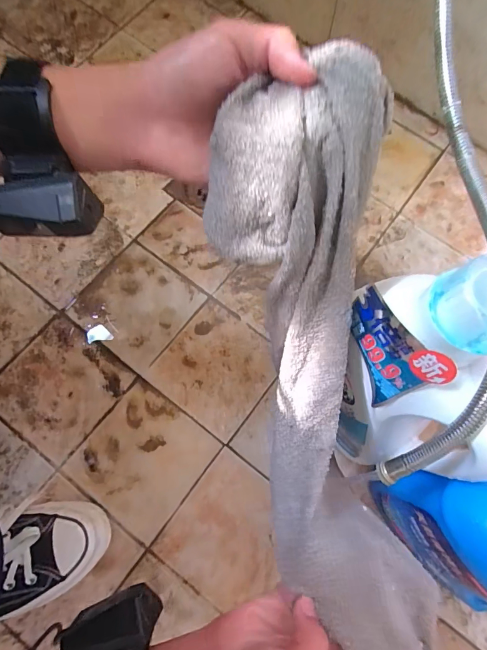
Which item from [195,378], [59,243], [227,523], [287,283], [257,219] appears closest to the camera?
[257,219]

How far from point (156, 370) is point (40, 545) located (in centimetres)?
23.0

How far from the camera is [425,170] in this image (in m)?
0.609

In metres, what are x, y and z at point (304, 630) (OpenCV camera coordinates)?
(0.039, 0.194, 0.233)

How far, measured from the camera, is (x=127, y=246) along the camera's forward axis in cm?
57.3

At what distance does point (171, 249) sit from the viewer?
570 millimetres

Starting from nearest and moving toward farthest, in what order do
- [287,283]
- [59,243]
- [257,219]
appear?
[257,219], [287,283], [59,243]

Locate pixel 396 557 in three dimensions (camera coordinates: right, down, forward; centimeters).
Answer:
(11.4, 17.3, 27.3)

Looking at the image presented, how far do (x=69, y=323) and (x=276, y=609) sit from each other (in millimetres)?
429

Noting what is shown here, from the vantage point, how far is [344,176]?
21.1 centimetres

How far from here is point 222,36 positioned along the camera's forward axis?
0.197m

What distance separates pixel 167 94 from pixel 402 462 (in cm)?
28.8

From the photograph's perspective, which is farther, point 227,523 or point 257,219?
point 227,523

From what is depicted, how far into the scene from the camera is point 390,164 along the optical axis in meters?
0.598

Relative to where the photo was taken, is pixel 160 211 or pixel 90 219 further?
pixel 160 211

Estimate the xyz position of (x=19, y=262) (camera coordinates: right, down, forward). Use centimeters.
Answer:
(-32.8, -9.1, 55.7)

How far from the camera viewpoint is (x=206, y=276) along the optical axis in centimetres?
56.4

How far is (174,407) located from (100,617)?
25.3cm

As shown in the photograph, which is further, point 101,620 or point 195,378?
point 195,378

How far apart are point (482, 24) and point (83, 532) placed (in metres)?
0.794

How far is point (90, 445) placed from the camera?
48.4 centimetres

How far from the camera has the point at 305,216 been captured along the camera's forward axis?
21.3 centimetres

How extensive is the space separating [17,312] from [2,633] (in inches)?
14.97
